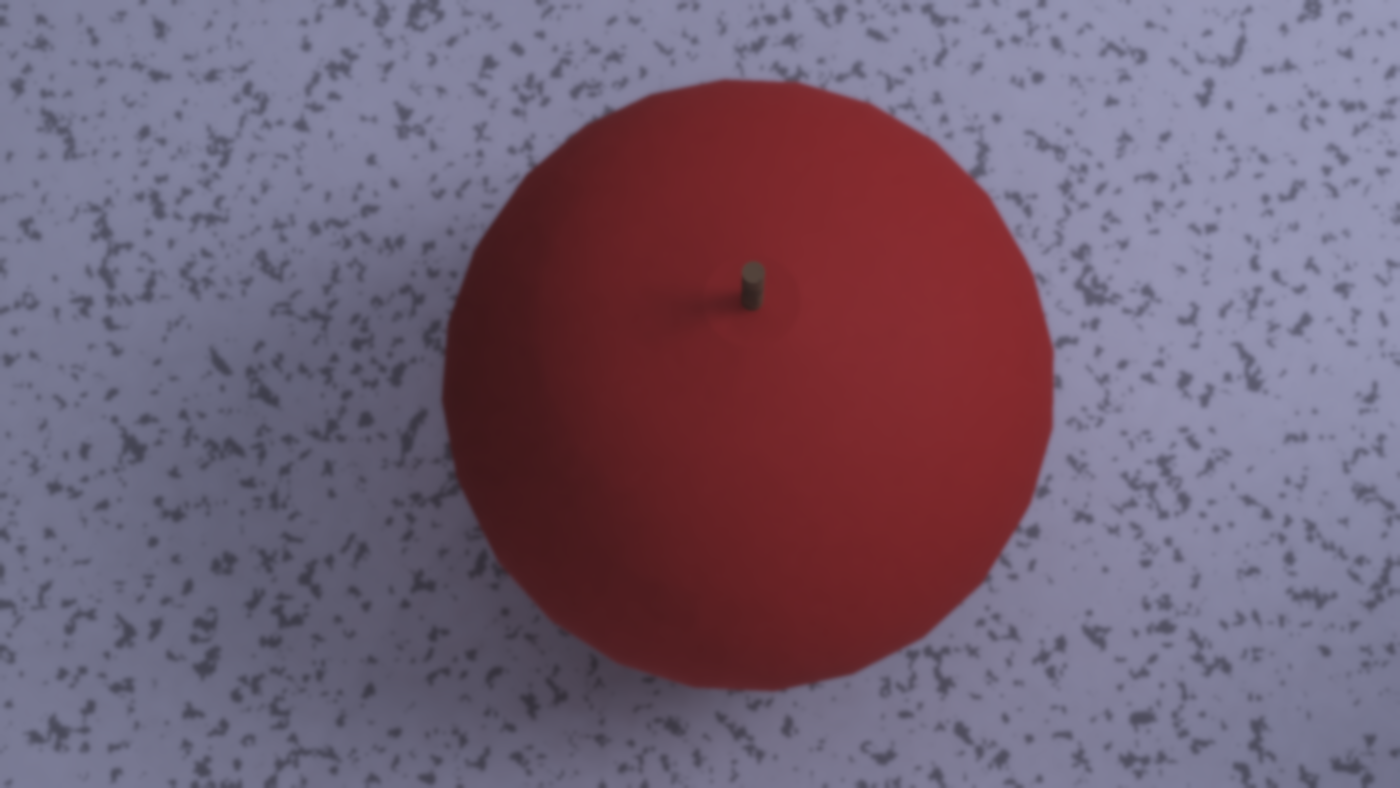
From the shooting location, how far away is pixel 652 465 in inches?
11.12

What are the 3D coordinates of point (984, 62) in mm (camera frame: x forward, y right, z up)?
(366, 42, 48)

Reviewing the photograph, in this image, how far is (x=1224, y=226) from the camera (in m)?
0.359

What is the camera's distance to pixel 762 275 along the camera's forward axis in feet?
0.894

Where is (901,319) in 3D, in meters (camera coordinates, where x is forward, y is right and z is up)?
(0.285, 0.023, 0.008)

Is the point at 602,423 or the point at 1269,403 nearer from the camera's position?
the point at 602,423

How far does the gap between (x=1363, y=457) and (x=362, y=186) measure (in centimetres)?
14.7

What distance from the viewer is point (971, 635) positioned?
34.4cm

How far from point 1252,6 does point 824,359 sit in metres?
0.122

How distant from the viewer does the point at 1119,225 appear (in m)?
0.359

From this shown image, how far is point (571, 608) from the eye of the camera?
0.984 feet

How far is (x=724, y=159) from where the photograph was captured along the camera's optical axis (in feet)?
0.954

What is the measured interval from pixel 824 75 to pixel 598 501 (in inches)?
4.07

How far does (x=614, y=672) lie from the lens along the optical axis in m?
0.342

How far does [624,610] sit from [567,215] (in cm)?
4.7

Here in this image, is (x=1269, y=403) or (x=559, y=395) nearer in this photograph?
(x=559, y=395)

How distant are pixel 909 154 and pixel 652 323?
4.0cm

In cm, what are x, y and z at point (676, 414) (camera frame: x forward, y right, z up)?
(28.1, -0.3, -0.2)

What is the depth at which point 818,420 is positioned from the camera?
281 millimetres

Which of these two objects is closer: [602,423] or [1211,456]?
[602,423]

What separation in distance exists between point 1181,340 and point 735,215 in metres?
0.095
